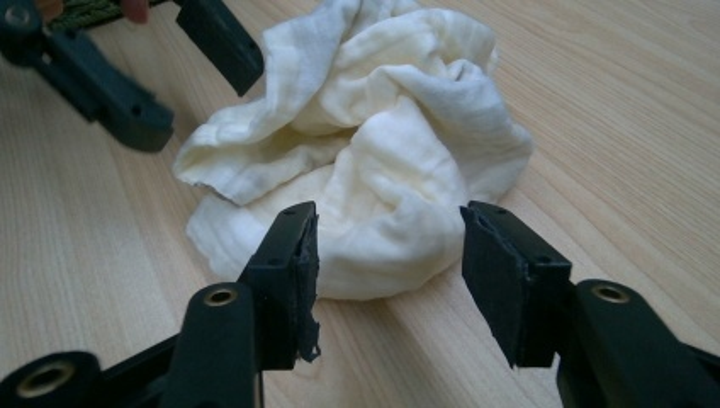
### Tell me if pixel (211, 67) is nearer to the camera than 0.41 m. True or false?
true

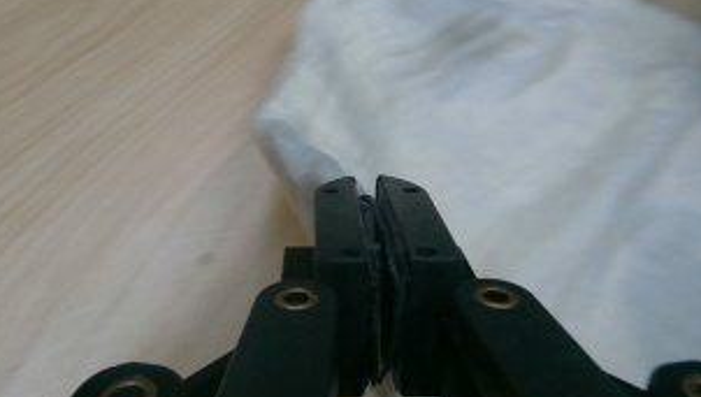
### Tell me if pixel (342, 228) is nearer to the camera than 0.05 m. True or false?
false

